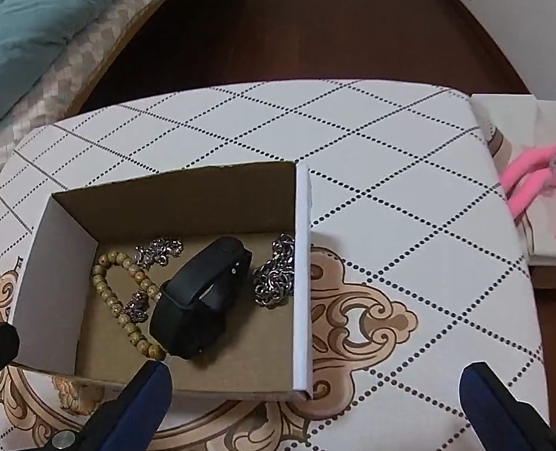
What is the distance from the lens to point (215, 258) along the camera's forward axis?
7.50 inches

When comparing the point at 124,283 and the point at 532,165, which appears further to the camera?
the point at 532,165

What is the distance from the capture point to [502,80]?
100.7 centimetres

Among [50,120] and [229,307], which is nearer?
[229,307]

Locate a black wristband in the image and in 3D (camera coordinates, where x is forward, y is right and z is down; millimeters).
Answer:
(200, 304), at (182, -42, 41)

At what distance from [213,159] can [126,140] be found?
112 mm

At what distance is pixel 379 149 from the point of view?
0.279 meters

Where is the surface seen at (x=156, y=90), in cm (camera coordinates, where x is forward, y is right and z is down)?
(114.5, -44.2, -49.2)

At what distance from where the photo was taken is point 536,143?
1.902 ft

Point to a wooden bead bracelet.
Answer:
(121,297)

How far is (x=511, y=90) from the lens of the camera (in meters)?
0.938

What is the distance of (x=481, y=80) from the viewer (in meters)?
1.010

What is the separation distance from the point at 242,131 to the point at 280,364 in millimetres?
204

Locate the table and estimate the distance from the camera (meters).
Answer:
[404, 152], 0.275 meters

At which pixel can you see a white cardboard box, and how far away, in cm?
(300, 276), 15.2 cm

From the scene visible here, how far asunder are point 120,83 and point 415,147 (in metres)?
1.302

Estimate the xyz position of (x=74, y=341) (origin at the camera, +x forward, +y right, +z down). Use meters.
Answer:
(0.216, -0.152, 0.079)

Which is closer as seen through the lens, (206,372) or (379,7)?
(206,372)

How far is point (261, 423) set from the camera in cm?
18.2

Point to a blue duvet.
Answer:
(3, 30)

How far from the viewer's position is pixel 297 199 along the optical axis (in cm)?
17.5

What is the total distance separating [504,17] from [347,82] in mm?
1092
